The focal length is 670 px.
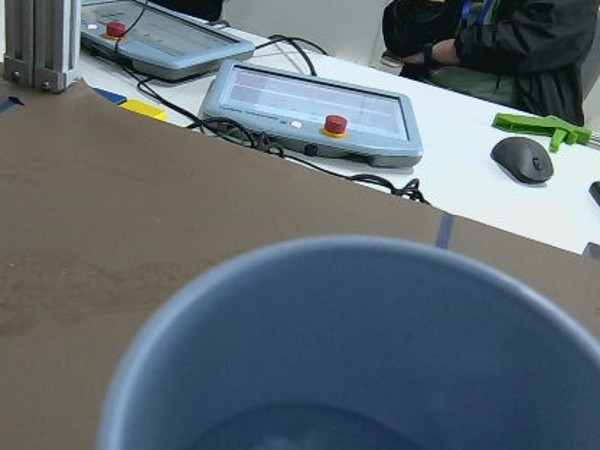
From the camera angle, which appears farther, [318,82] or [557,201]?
[318,82]

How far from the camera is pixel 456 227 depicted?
57.7 cm

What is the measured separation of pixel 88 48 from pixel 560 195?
72.4 cm

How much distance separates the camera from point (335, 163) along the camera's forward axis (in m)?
0.859

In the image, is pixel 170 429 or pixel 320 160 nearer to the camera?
pixel 170 429

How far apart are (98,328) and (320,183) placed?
0.892ft

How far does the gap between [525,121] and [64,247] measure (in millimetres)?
893

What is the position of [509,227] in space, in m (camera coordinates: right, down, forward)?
(0.254, 0.003, 0.822)

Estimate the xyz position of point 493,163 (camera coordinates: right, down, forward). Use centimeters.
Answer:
(28.0, -8.8, 98.1)

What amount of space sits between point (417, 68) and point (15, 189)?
1424mm

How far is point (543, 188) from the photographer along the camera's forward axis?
944 mm

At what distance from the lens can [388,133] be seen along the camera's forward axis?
3.012 feet

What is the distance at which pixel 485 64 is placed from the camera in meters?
1.610

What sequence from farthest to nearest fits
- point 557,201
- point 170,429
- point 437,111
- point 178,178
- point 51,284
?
point 437,111 → point 557,201 → point 178,178 → point 51,284 → point 170,429

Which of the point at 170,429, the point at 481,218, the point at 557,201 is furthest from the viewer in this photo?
the point at 557,201

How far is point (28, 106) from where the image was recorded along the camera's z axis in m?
0.593

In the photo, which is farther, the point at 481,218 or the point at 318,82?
the point at 318,82

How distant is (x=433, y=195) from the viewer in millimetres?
852

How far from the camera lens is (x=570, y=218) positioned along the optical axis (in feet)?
2.894

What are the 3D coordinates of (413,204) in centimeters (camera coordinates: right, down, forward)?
(10.0, -1.8, 59.6)

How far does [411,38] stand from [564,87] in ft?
1.265

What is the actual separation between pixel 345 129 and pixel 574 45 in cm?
95.9

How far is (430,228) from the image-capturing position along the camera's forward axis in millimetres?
567
